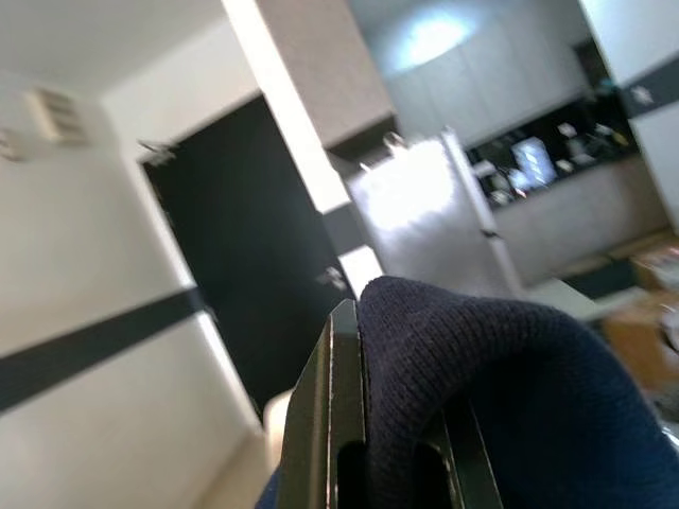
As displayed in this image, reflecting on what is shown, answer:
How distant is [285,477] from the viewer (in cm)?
6.0

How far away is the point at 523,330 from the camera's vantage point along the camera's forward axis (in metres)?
0.06

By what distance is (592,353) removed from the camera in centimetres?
6.7

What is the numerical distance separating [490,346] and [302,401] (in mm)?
32

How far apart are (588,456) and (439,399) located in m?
0.03

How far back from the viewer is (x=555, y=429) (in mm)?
72

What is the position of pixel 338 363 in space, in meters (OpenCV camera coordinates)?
(0.000, 0.020, 0.076)

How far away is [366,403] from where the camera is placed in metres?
0.07

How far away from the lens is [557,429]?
0.236 ft

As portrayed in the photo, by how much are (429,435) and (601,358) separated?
0.03 metres

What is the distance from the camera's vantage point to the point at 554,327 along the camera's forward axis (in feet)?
0.22

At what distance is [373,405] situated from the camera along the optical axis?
0.07m

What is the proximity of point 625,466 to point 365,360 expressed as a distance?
0.05 m

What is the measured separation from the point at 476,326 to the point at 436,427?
0.055ft

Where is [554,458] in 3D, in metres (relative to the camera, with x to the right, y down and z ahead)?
(0.037, 0.036, 0.073)

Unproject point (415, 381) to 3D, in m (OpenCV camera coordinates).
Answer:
(0.011, 0.018, 0.062)

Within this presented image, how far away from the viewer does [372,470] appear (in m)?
0.06
